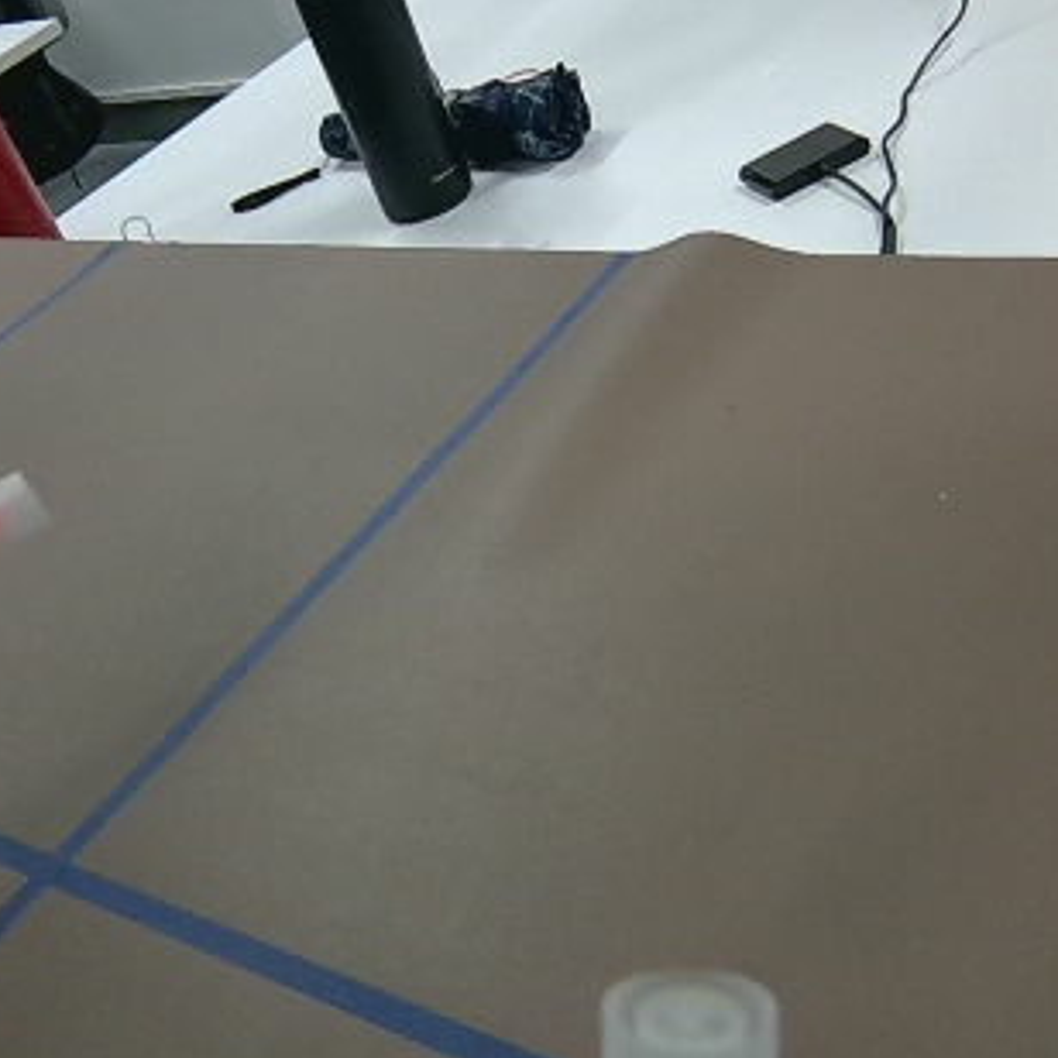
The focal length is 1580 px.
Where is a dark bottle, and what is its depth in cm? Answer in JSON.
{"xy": [355, 15], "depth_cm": 107.1}
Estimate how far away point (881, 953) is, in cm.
41.3
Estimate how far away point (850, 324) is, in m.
0.658
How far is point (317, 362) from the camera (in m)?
0.793
